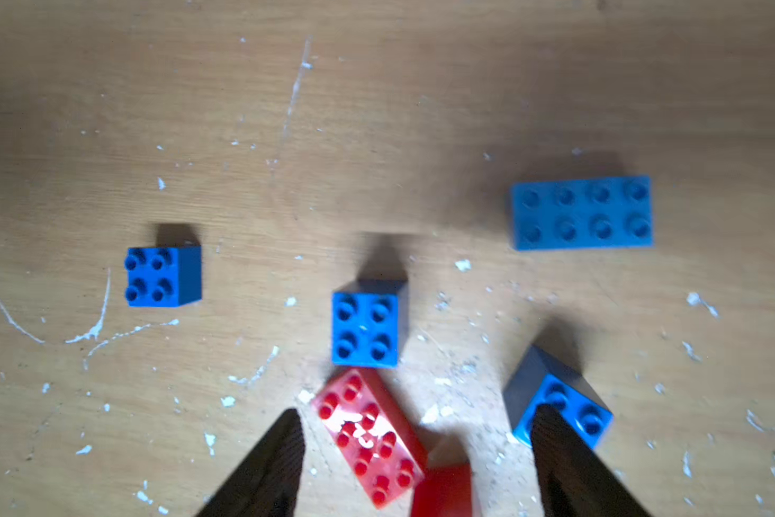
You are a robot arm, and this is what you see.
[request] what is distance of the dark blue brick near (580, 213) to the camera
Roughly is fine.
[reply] 170 millimeters
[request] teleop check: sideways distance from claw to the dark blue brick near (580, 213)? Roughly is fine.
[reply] right 81 millimeters
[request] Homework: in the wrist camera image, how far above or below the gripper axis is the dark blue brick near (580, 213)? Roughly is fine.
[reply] up 16 millimeters
